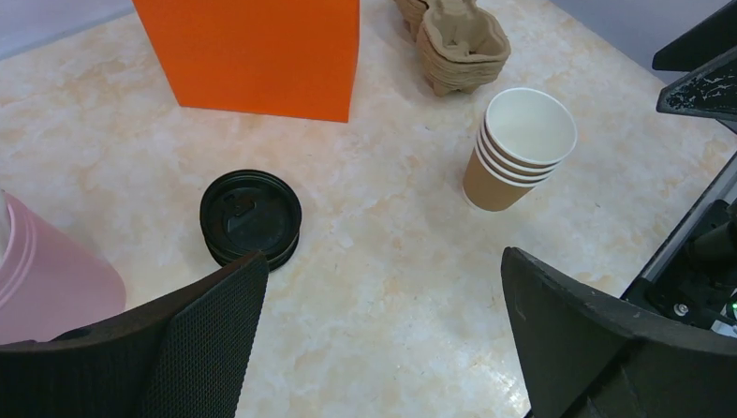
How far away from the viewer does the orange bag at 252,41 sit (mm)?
Around 413 mm

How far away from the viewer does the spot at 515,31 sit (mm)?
Around 637 mm

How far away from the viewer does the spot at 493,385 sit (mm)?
Around 390 mm

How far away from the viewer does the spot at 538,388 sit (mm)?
Around 111 mm

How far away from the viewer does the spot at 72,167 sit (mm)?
Around 458 mm

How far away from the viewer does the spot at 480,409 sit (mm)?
Around 379 mm

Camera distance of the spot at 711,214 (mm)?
Around 497 mm

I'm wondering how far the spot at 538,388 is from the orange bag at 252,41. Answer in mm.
Around 408 mm

